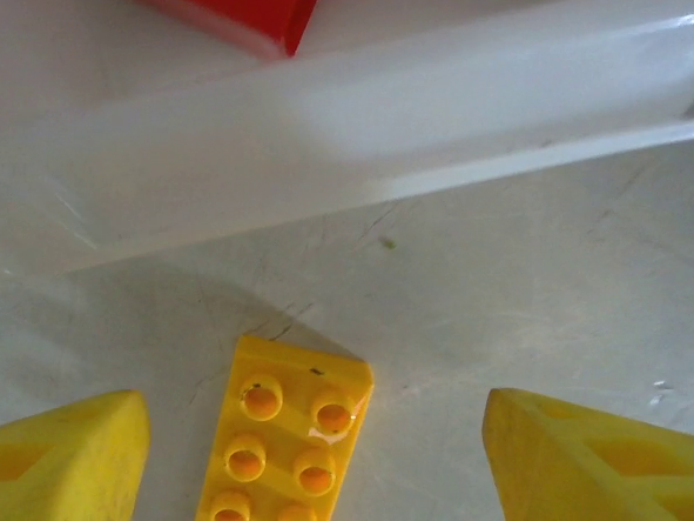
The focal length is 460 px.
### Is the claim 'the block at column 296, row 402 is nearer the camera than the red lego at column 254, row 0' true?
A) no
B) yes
A) no

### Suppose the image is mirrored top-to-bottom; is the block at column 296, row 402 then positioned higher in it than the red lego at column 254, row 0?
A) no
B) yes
B) yes

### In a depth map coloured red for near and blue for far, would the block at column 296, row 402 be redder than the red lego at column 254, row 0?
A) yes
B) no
B) no

